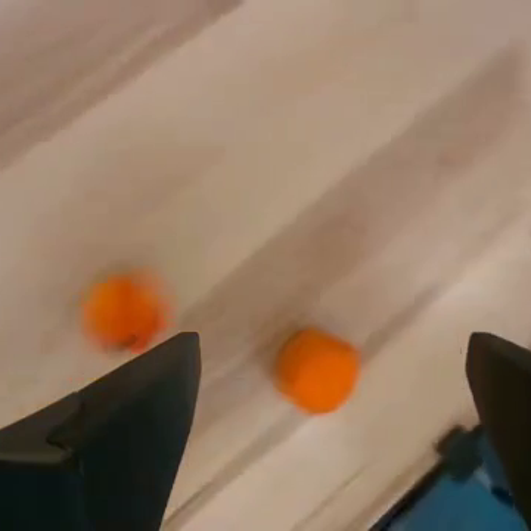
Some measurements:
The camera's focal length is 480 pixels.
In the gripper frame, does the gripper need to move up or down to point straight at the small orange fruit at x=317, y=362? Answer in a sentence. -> To aim directly at the small orange fruit at x=317, y=362, the end effector must shift, in its own frame, down.
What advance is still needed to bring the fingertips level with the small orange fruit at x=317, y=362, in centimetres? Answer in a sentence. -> The along-axis distance from the fingertips to the small orange fruit at x=317, y=362 works out to 10.1 centimetres.
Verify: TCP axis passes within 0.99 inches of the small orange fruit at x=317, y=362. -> Nope.
